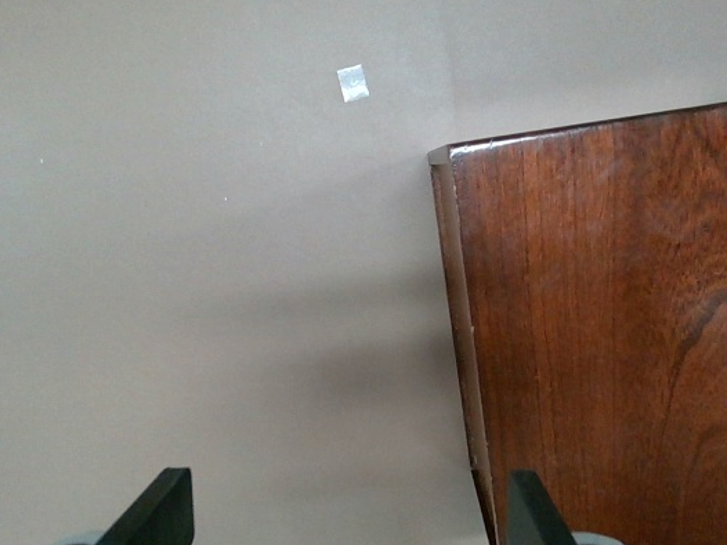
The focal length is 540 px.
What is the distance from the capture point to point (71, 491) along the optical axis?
0.601 m

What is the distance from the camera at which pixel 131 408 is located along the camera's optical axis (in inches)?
22.80

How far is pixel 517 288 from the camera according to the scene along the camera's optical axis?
1.068ft

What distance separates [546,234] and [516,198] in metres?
0.029

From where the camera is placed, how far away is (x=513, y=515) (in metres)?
0.137

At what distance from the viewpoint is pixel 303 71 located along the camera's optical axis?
50.6 centimetres

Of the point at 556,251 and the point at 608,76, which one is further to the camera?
the point at 608,76

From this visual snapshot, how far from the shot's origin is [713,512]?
1.145 ft

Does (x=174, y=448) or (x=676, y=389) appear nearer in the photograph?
(x=676, y=389)

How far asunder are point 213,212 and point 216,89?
117 mm

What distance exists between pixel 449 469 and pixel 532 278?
1.079 feet

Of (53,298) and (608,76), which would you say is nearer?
(608,76)

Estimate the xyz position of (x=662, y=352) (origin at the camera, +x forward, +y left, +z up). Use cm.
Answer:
(32.9, -18.9, -5.0)

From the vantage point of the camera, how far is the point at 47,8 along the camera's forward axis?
1.665ft

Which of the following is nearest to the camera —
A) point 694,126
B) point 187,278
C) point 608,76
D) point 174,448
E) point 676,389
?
point 694,126

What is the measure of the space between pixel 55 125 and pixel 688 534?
2.085ft

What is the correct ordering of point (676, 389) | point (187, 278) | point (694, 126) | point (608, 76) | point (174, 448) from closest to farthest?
point (694, 126) < point (676, 389) < point (608, 76) < point (187, 278) < point (174, 448)

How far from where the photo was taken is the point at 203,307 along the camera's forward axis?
554 mm

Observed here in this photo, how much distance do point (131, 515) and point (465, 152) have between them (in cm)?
25.3

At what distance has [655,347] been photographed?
329 millimetres

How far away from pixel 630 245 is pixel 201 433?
46.8 cm

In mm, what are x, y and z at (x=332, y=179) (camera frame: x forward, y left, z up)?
(524, 30, 91)

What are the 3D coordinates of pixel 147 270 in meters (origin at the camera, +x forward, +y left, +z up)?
(0.550, 0.219, 0.002)
